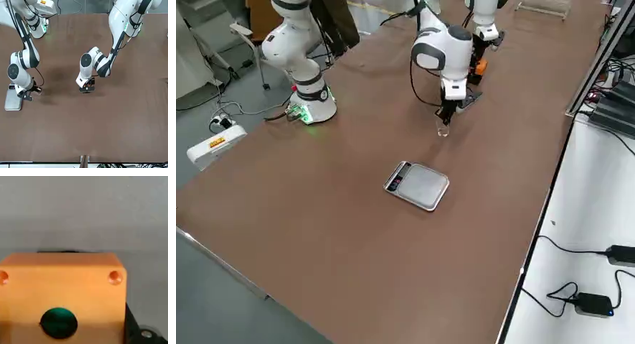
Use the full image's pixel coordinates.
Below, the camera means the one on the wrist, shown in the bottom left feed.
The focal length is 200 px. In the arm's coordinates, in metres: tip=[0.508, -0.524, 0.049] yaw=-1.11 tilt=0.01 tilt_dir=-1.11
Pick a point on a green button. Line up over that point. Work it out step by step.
Green button: pixel (58, 323)
Where the gripper would land: (64, 306)
Offset right in the picture: about -0.002 m
Offset up in the picture: about 0.005 m, ignoring height (the point only appears below the landing spot because of the viewpoint)
Picture right, in the arm's axes = (cos(yaw), sin(yaw)) = (cos(-1.11), sin(-1.11)) = (0.445, -0.896)
Picture up, in the arm's axes = (-sin(yaw), cos(yaw)) = (0.896, 0.445)
Move = offset right * picture right + offset up * picture up = -0.002 * (0.445, -0.896) + 0.005 * (0.896, 0.445) = (0.004, 0.004) m
Target = tip + move = (0.508, -0.524) + (0.004, 0.004) = (0.512, -0.520) m
Length of the move = sqrt(0.004^2 + 0.004^2) = 0.006 m
Lined up already (within 0.02 m)? 0.006 < 0.02, so yes
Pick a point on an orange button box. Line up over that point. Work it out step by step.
Orange button box: pixel (24, 296)
Where the gripper would land: (64, 306)
Offset right in the picture: about -0.021 m
Offset up in the picture: about 0.023 m
Picture right, in the arm's axes = (cos(yaw), sin(yaw)) = (cos(-1.11), sin(-1.11)) = (0.445, -0.896)
Picture up, in the arm's axes = (-sin(yaw), cos(yaw)) = (0.896, 0.445)
Move = offset right * picture right + offset up * picture up = -0.021 * (0.445, -0.896) + 0.023 * (0.896, 0.445) = (0.011, 0.029) m
Target = tip + move = (0.508, -0.524) + (0.011, 0.029) = (0.519, -0.495) m
Length of the move = sqrt(0.011^2 + 0.029^2) = 0.031 m
Lined up already (within 0.02 m)? 0.031 >= 0.02, so no
